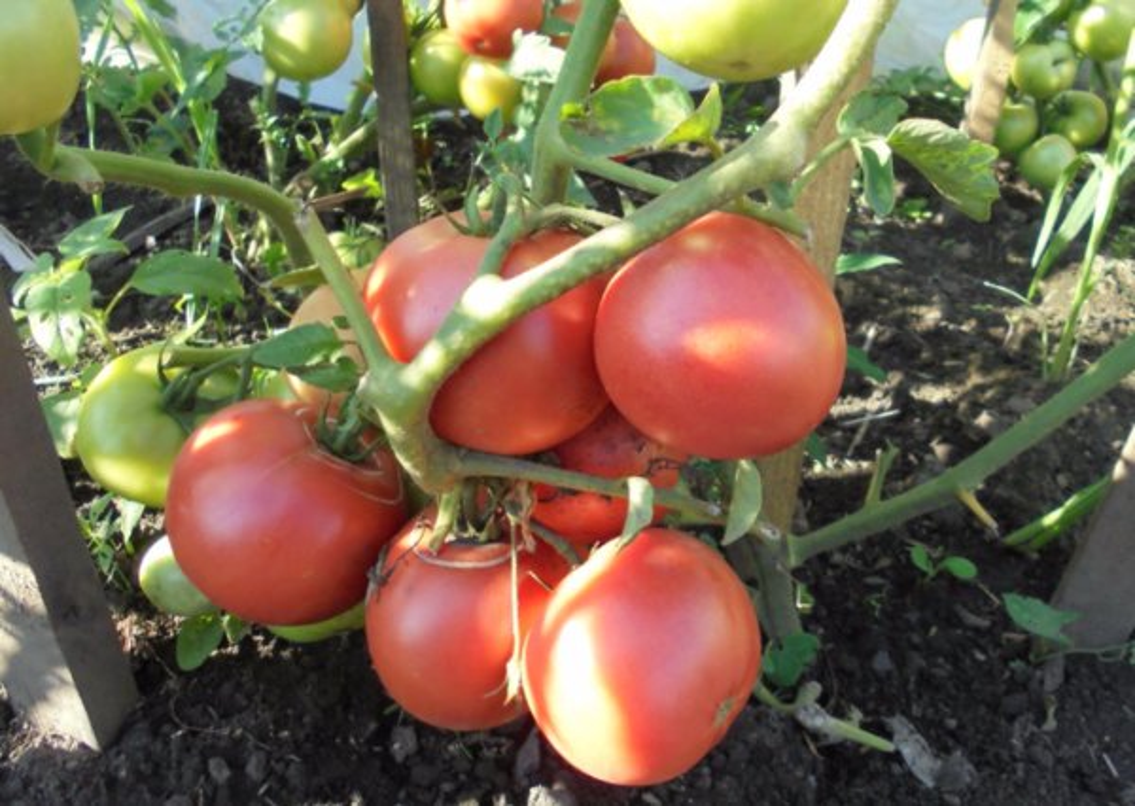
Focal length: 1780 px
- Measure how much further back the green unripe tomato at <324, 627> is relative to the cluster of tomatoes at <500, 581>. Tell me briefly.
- About 0.13 metres.
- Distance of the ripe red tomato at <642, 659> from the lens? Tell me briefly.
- Depth: 0.61 metres.
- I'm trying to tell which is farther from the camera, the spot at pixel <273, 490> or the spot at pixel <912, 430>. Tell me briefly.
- Probably the spot at pixel <912, 430>.
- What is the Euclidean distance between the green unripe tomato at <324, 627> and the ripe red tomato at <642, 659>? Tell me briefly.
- About 0.23 metres, straight-line.
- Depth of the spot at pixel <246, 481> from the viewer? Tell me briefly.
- Roughly 0.66 metres.
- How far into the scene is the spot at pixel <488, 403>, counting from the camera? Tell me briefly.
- Somewhere near 0.58 metres.
